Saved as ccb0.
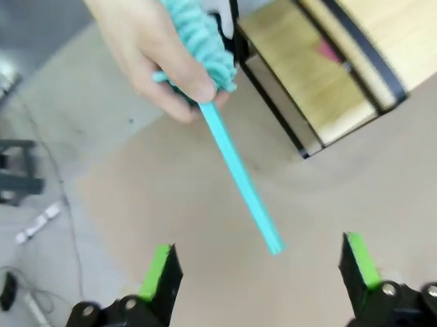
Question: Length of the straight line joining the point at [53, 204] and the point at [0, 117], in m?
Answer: 0.79 meters

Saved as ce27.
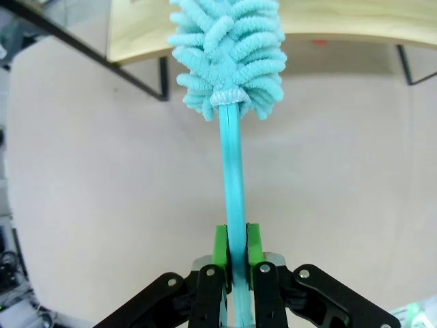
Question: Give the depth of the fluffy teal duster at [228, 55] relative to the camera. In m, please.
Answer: 0.12 meters

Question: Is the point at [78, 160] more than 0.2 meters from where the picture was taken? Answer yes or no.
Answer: yes

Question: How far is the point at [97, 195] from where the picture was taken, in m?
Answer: 0.37 meters

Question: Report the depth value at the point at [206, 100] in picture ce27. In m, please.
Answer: 0.13 meters

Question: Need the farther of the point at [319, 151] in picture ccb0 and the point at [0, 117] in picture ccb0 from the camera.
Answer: the point at [0, 117] in picture ccb0

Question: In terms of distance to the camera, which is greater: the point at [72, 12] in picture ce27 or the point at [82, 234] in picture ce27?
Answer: the point at [72, 12] in picture ce27

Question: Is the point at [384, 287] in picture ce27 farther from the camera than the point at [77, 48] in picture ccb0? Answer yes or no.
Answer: no

